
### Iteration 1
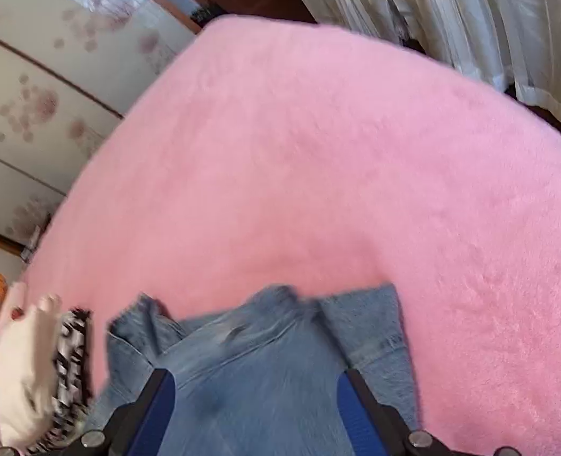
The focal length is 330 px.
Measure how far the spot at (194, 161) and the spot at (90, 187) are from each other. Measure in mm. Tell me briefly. roughly 769 millimetres
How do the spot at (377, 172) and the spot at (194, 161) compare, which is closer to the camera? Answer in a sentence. It's the spot at (377, 172).
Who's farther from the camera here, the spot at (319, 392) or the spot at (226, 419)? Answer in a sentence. The spot at (226, 419) is further.

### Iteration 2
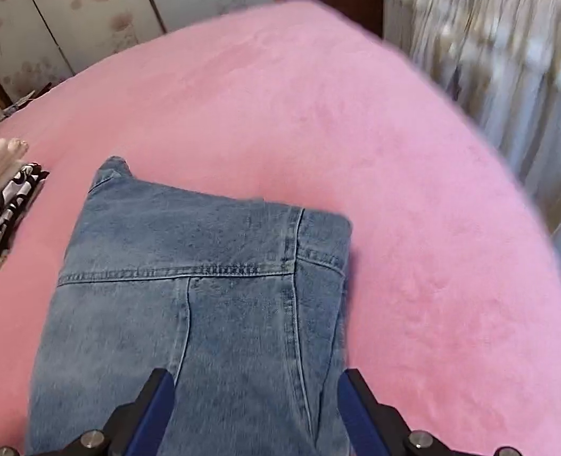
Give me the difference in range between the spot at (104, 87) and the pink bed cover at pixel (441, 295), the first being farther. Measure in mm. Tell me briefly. Roughly 617 millimetres farther from the camera.
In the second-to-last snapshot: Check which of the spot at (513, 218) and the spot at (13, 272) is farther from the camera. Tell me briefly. Probably the spot at (13, 272).
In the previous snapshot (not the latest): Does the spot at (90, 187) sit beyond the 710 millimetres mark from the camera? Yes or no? Yes.
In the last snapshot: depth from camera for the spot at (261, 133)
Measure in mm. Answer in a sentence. It's roughly 422 millimetres from the lens.
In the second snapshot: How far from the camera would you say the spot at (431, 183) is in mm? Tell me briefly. About 312 millimetres from the camera.
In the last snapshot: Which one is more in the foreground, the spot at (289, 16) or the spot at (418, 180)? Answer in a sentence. Pretty sure it's the spot at (418, 180).
